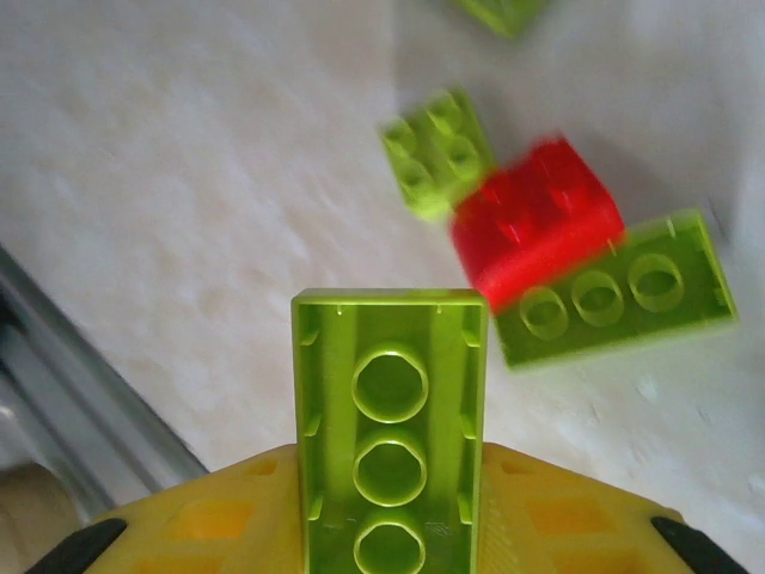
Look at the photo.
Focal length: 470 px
Lowering the maximum range of a depth filter until one of the lime green brick seen at x=436, y=146 or the lime green lego seen at x=391, y=361 is dropped, which goes first?

the lime green brick

Which has less clearance from the photo's bottom edge, the lime green brick seen at x=436, y=146 or the lime green lego seen at x=391, y=361?

the lime green lego

